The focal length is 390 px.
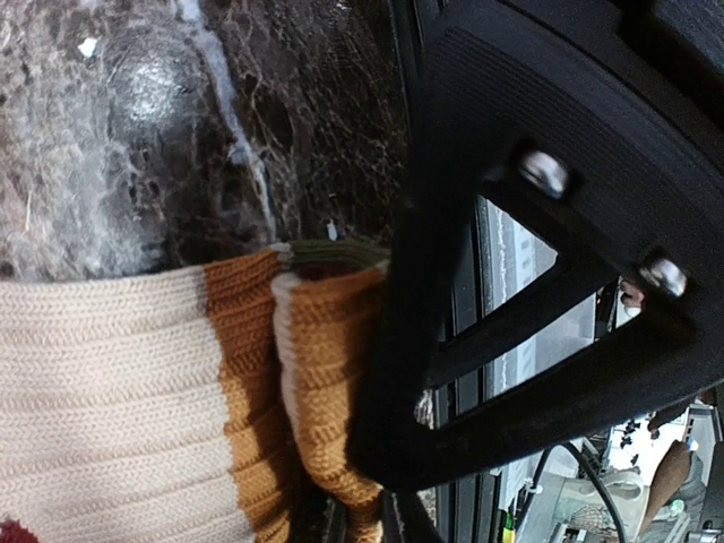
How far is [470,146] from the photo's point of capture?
1.69 inches

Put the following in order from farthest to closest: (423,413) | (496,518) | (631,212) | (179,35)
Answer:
(496,518)
(423,413)
(179,35)
(631,212)

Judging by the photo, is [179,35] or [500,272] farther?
[500,272]

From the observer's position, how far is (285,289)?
0.069 meters

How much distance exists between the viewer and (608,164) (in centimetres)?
3.7

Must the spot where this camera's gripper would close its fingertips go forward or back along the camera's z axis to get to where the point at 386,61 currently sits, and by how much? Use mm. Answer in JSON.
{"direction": "forward", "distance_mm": 22}

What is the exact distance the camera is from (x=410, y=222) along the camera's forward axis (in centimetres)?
5.1

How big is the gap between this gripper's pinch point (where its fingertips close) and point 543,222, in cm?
8.4

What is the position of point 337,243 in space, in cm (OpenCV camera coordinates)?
(-0.4, -0.7, 9.4)

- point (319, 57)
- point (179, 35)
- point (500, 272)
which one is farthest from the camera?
point (500, 272)

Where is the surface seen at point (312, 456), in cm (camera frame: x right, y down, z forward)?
(-0.8, 3.5, 6.8)

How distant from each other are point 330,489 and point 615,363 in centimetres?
5.7

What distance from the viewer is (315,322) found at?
0.065 metres

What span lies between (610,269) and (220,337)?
0.336 feet

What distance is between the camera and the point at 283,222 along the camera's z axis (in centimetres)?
8.6

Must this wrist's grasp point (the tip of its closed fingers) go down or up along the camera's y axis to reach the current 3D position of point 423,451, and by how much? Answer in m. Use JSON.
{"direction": "up", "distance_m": 0.021}

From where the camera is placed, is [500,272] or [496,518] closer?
[500,272]

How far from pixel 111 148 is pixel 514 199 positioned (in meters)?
0.096

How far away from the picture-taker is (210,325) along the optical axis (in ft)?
0.225

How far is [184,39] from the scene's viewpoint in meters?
0.064

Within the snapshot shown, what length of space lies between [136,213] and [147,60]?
0.030 meters

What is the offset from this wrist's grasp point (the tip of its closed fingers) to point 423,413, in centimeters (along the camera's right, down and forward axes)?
(2.4, -0.2, 4.4)

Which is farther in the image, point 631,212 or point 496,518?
point 496,518

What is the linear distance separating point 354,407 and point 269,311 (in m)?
0.025

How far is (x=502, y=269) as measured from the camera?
0.179m

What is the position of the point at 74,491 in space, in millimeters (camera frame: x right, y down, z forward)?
(-47, 36, 46)

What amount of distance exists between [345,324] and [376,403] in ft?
0.050
